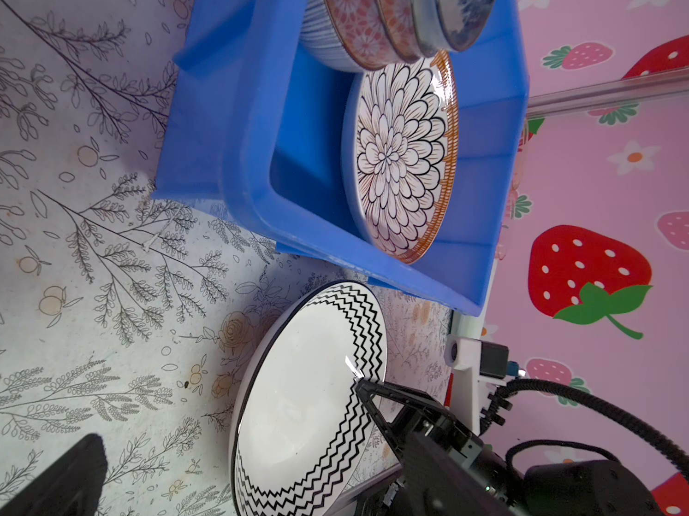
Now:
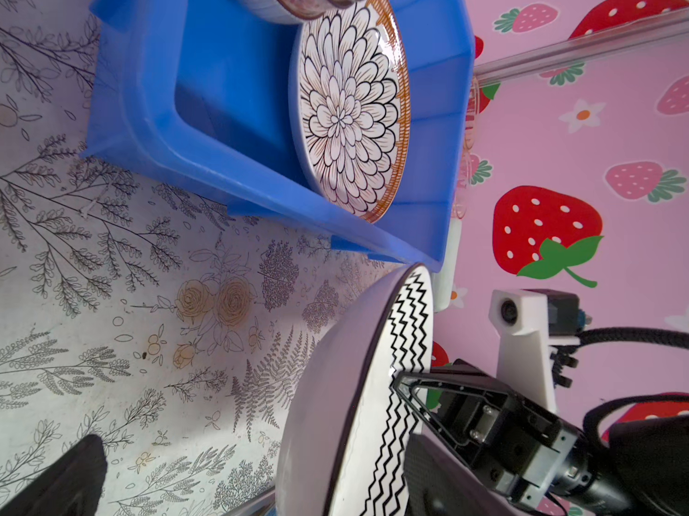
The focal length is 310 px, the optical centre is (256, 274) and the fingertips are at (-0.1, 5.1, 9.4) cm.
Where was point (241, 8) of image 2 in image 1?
[309, 56]
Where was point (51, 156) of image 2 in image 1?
[123, 193]
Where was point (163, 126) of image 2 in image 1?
[258, 199]
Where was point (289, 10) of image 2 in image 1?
[357, 62]
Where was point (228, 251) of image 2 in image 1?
[271, 284]
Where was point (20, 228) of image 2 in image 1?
[90, 261]
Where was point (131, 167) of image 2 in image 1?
[193, 204]
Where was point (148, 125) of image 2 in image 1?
[245, 198]
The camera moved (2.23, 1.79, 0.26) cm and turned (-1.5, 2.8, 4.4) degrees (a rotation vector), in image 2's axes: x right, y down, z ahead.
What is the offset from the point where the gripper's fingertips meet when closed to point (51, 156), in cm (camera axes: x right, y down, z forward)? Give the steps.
In image 1: (123, 193)
Lens distortion: small
With the camera's turn undone = (123, 193) rotated by (1.5, -2.8, -4.4) degrees = (97, 194)
Shift in x = 97 - 51 = 46 px
Pixels from centre = 97 - 256 = -159 px
Depth = (focal length · move right - pixels from centre · move ahead) / shift = (310 · 2.23 - (-159) · 0.26) / 46 = (691.3 - (-41.34)) / 46 = 732.64 / 46 = 15.9 cm
Right of the camera ≈ -10.5 cm
Down from the camera ≈ -5.7 cm
Offset = (right, down, depth) - fingertips = (-10.5, -5.7, 15.9) - (-0.1, 5.1, 9.4) = (-10.4, -10.8, 6.5) cm
Would the fingertips close on that exact spot? no
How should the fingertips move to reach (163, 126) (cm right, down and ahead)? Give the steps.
In image 1: (258, 199)
Lens distortion: small
With the camera's turn undone = (258, 199) rotated by (1.5, -2.8, -4.4) degrees = (237, 191)
Shift in x = 237 - 163 = 74 px
Pixels from centre = 237 - 256 = -19 px
Depth = (focal length · move right - pixels from centre · move ahead) / shift = (310 · 2.23 - (-19) · 0.26) / 74 = (691.3 - (-4.94)) / 74 = 696.24 / 74 = 9.4 cm
Right of the camera ≈ -2.8 cm
Down from the camera ≈ -4.2 cm
Offset = (right, down, depth) - fingertips = (-2.8, -4.2, 9.4) - (-0.1, 5.1, 9.4) = (-2.7, -9.3, 0.0) cm
Would the fingertips close on that exact spot? no
